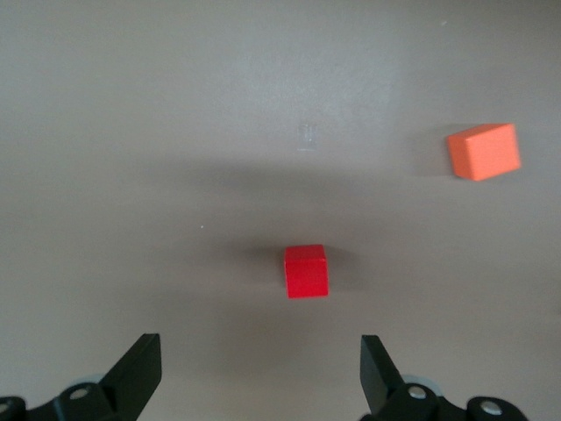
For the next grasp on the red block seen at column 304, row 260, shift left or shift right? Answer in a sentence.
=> To bring the tool in line with the red block seen at column 304, row 260, nudge it right.
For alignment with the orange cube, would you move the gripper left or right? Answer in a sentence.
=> The side of the gripper that the orange cube is on is the right.
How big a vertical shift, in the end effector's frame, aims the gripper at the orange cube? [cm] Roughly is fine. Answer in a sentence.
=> In the gripper's frame, the orange cube sits relative to its pointing line, up or down, at 11 cm up.
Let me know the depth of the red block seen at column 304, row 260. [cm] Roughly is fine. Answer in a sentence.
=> Along the camera's viewing axis, the red block seen at column 304, row 260 is 40 cm out.
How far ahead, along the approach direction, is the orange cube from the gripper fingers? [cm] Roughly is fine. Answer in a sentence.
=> Looking down the gripper's axis, the fingertips are behind the orange cube by 20 cm.
